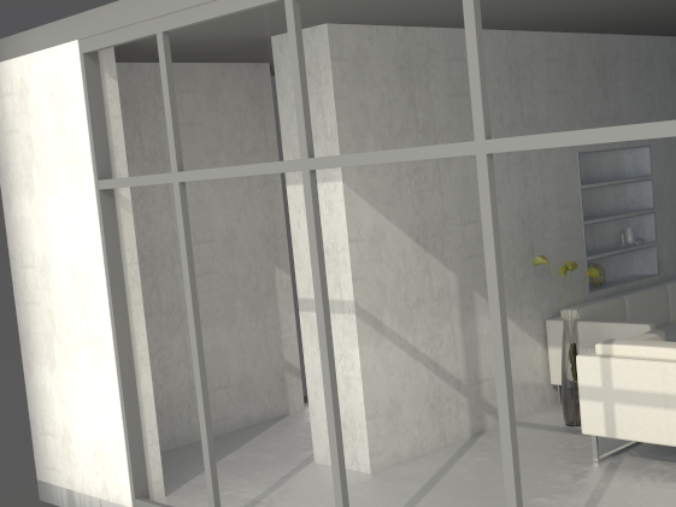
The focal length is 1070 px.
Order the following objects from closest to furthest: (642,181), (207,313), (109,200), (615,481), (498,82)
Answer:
(615,481)
(109,200)
(498,82)
(207,313)
(642,181)

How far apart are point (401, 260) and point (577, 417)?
150cm

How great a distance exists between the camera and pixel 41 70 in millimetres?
5983

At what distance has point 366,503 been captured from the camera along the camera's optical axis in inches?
215

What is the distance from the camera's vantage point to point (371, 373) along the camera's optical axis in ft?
19.7

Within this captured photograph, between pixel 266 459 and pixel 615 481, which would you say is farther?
pixel 266 459

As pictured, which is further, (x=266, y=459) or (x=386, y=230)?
(x=266, y=459)

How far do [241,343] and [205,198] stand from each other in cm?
104

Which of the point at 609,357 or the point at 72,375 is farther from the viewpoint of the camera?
the point at 72,375

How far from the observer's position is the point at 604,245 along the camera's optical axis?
7.89 m

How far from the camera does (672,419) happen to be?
5.30 m

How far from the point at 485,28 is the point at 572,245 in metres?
1.66

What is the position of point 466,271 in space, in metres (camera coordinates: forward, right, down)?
(6.54, 0.79, 0.11)

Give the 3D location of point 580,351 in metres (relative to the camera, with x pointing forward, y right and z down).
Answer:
(6.83, 1.57, 0.63)

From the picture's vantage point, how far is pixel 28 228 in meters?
6.34

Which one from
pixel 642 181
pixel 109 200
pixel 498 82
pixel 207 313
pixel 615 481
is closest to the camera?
pixel 615 481

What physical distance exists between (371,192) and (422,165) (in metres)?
0.45

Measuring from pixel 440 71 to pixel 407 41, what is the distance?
1.02 ft

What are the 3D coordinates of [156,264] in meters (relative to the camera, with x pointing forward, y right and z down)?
(6.99, -1.17, 0.07)

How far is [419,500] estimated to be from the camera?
5.42 m

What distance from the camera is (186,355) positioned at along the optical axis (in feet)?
23.4

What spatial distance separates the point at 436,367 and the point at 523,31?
230cm

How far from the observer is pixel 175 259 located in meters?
7.09
